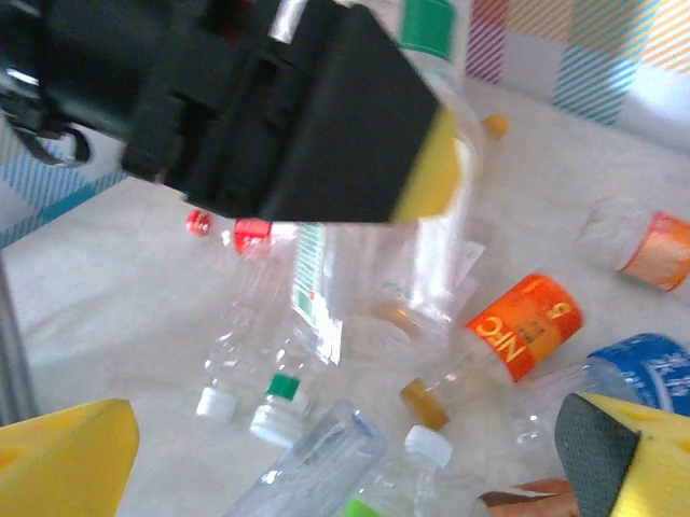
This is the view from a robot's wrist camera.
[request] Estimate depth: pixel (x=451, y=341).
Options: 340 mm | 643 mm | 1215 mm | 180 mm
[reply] 340 mm
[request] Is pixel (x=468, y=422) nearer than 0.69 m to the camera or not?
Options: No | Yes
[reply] Yes
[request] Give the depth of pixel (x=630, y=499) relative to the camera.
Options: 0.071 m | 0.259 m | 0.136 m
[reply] 0.071 m
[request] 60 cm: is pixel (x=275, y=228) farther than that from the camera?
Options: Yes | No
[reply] No
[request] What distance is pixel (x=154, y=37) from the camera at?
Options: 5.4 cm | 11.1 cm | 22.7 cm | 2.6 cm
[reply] 11.1 cm
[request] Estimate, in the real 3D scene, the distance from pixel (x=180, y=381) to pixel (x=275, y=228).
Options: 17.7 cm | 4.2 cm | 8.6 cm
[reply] 17.7 cm
